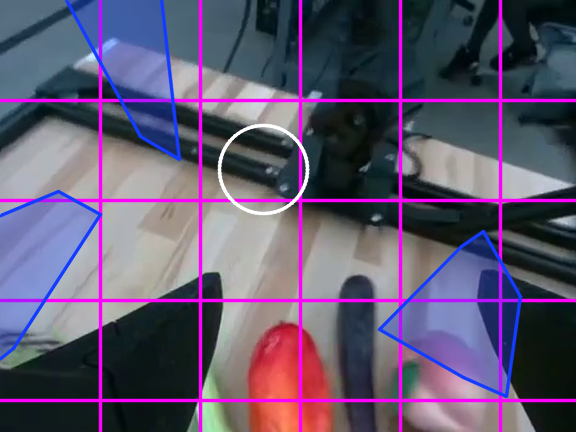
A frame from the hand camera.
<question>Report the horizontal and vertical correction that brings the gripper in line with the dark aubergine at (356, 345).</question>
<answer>Right 0.025 m, down 0.158 m.</answer>
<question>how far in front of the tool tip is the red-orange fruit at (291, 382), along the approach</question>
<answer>~0.127 m.</answer>
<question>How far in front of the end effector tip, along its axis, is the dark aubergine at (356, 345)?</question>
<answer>~0.182 m.</answer>
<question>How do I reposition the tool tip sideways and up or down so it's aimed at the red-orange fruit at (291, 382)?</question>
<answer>Left 0.028 m, down 0.148 m.</answer>
